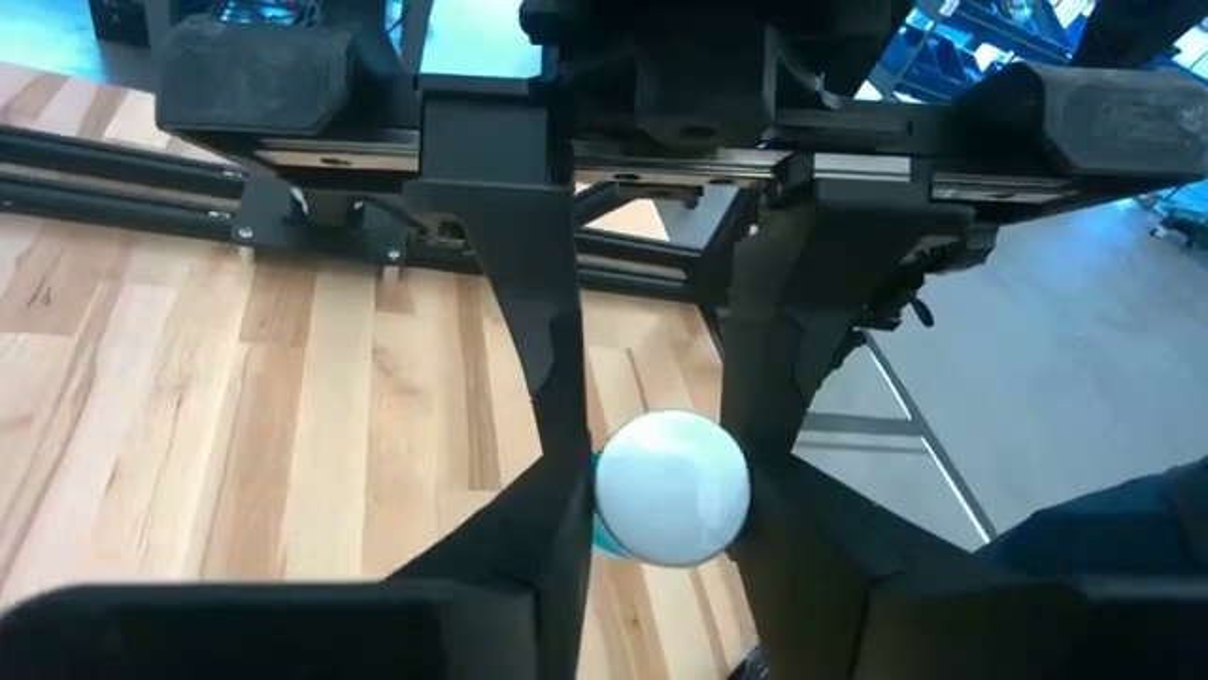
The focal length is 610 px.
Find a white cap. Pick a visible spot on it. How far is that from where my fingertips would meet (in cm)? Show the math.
Where the fingertips would meet: at (664, 453), depth ~ 11.0 cm
White cap: at (672, 480), depth ~ 8.8 cm
Ahead = object depth - fingertip depth = 8.8 - 11.0 = -2.2 cm
Right of the fingertips ~ -0.1 cm
Down from the fingertips ~ 0.0 cm
Total distance = sqrt(ahead**2 + right**2 + down**2) = sqrt((-2.2)**2 + (-0.1)**2 + 0.0**2) = 2.2 cm
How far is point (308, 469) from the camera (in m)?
0.376
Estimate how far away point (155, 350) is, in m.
0.391
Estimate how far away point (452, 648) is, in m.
0.036
